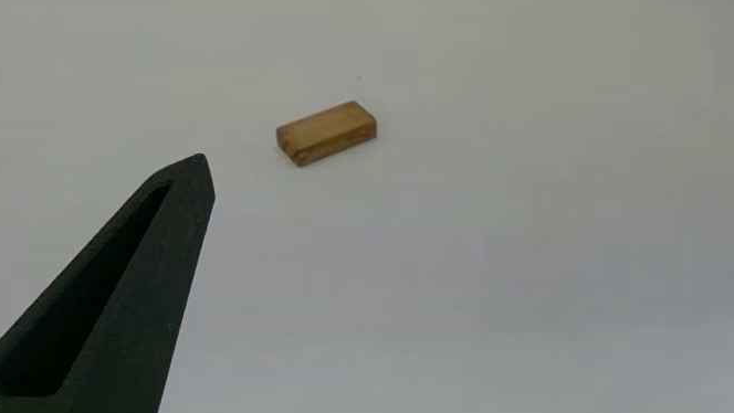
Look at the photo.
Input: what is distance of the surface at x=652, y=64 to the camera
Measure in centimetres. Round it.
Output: 60
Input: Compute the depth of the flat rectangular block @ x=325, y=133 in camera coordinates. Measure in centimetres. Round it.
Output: 49
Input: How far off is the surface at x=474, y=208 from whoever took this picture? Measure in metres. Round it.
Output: 0.46
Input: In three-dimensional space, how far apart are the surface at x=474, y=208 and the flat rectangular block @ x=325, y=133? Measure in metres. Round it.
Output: 0.11
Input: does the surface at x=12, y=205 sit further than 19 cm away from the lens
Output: yes
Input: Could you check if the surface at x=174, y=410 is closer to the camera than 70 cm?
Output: yes
